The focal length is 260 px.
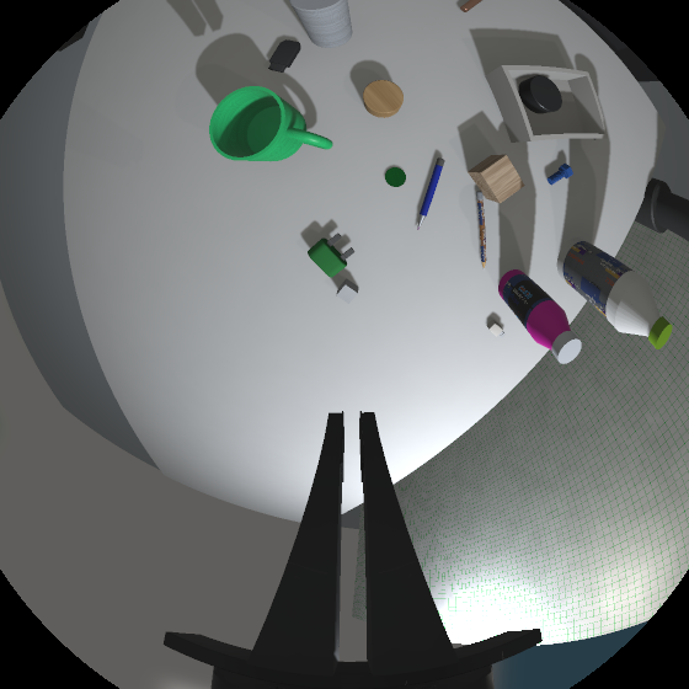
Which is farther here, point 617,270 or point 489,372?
point 489,372

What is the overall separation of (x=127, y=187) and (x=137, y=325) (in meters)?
0.26

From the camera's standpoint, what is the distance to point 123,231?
264mm

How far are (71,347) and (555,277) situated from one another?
3.12 metres

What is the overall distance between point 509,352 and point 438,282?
18.0cm

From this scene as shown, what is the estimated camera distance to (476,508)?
0.59 m

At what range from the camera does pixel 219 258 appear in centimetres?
29.4

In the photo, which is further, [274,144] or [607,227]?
[607,227]

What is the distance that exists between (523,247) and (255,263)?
33.7 cm

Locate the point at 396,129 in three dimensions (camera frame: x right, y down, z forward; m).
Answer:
(0.052, -0.215, 0.189)

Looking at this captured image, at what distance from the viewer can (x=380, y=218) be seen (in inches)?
9.94

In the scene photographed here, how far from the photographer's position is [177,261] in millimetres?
297

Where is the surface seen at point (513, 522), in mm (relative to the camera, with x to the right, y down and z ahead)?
(440, 463, 448)

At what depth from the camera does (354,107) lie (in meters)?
0.18

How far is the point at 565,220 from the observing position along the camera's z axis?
0.21 meters

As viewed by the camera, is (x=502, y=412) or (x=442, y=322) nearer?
(x=442, y=322)

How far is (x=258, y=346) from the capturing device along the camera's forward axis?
0.38m
